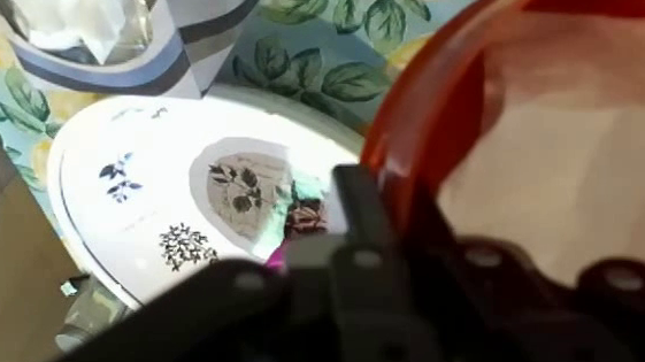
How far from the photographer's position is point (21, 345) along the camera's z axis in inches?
92.25

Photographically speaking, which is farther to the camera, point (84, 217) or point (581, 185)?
point (84, 217)

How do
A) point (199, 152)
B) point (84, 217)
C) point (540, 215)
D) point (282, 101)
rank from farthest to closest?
point (84, 217) > point (199, 152) > point (282, 101) > point (540, 215)

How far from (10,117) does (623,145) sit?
61.8cm

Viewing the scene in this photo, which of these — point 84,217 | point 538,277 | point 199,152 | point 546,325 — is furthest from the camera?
point 84,217

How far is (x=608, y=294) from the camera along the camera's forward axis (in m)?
0.124

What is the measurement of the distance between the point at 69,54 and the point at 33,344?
2.161 meters

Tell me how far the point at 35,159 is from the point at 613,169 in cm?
63.6

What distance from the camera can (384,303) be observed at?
117mm

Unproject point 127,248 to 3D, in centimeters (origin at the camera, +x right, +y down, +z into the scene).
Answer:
(-17.2, 6.0, 72.9)

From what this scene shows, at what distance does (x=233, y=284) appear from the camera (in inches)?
4.65

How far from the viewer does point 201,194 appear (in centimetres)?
68.6

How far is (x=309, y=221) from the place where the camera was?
665mm

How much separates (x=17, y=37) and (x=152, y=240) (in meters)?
0.332

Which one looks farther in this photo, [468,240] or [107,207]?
[107,207]

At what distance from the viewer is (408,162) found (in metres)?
0.161

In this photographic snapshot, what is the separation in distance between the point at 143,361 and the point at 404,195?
70 millimetres

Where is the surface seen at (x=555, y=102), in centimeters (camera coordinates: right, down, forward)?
(5.3, -1.8, 20.0)

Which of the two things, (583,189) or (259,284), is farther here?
(583,189)

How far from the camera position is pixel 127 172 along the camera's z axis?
0.672 meters

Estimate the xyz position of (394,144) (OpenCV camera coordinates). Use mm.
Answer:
(14, -7, 168)

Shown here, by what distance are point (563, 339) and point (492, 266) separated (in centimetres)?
2.6

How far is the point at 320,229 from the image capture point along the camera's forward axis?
66.7 centimetres
